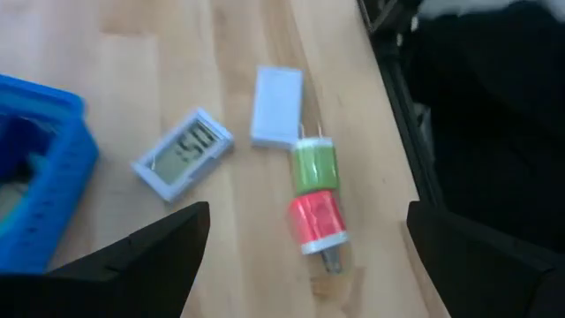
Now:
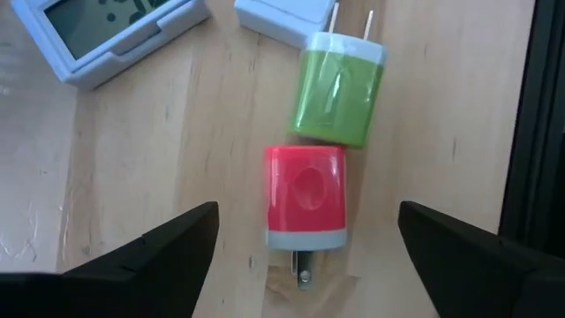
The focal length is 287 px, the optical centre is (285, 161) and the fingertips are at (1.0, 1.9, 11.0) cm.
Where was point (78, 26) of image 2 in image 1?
[168, 168]
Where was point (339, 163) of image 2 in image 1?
[332, 198]
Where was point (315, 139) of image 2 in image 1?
[315, 189]
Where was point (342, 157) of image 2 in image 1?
[332, 195]
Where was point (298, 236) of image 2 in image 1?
[325, 239]
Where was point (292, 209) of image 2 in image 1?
[318, 226]
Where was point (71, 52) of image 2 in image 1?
[168, 183]
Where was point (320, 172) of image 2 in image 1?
[325, 203]
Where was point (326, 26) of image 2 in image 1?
[299, 135]
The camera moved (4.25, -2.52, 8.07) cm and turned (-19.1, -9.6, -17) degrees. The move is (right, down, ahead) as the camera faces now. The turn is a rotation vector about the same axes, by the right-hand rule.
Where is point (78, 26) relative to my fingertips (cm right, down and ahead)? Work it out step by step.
In image 1: (168, 168)
Lens distortion: small
Corrected for the turn = (168, 168) rotated by (19.1, 9.6, 17) degrees = (232, 44)
Shift in x = 232 − 78 = 154 px
Pixels from centre = 232 − 285 = -53 px
Depth = (focal length × move right − pixels from centre × move ahead) / shift = (287 × 4.25 − (-53) × 8.07) / 154 = (1219.75 − (-427.71)) / 154 = 1647.46 / 154 = 10.7 cm
Right of the camera = (x − centre x) × depth / focal length = (78 − 285) × 10.7 / 287 = -7.7 cm
Down from the camera = (y − centre y) × depth / focal length = (26 − 161) × 10.7 / 287 = -5.0 cm
Offset = (right, down, depth) − fingertips = (-7.7, -5.0, 10.7) − (1.0, 1.9, 11.0) = (-8.7, -6.9, -0.3) cm
Between the fingers? no
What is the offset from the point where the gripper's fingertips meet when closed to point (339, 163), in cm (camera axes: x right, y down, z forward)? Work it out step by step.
In image 1: (332, 198)
Lens distortion: small
Corrected for the turn = (332, 198) rotated by (19.1, 9.6, 17) degrees = (384, 122)
Shift in x = 384 − 339 = 45 px
Pixels from centre = 384 − 285 = 99 px
Depth = (focal length × move right − pixels from centre × move ahead) / shift = (287 × 4.25 − 99 × 8.07) / 45 = (1219.75 − 798.93) / 45 = 420.82 / 45 = 9.4 cm
Right of the camera = (x − centre x) × depth / focal length = (339 − 285) × 9.4 / 287 = 1.8 cm
Down from the camera = (y − centre y) × depth / focal length = (163 − 161) × 9.4 / 287 = 0.1 cm
Offset = (right, down, depth) − fingertips = (1.8, 0.1, 9.4) − (1.0, 1.9, 11.0) = (0.8, -1.8, -1.6) cm
Between the fingers? no
